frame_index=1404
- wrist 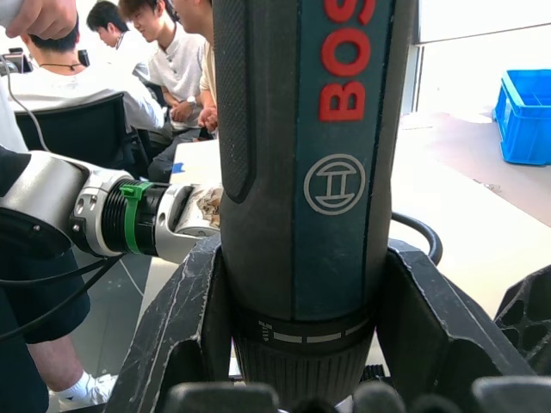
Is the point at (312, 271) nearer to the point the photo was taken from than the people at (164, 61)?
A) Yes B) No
A
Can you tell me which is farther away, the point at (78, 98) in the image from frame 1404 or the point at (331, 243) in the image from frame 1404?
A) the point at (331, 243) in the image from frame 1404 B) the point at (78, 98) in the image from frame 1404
B
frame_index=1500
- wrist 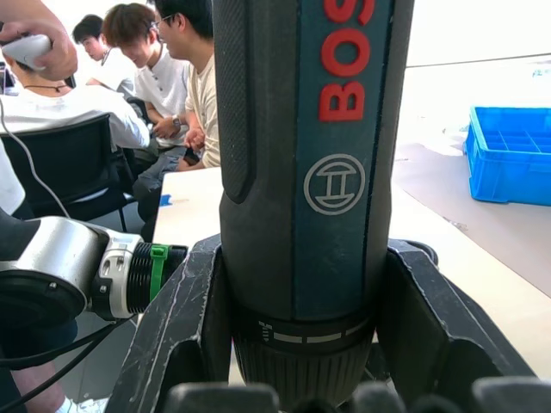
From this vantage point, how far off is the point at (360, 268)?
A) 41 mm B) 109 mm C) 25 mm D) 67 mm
D
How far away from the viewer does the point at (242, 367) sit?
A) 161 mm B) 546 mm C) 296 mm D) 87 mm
D
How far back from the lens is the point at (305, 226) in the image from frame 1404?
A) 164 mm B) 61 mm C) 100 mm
B
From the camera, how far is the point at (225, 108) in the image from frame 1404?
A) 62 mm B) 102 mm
A
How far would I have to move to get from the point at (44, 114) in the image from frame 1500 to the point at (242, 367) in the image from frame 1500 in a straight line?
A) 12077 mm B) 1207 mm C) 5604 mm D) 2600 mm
B
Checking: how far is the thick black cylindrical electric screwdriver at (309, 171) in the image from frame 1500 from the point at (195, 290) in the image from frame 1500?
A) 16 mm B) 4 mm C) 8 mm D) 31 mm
D
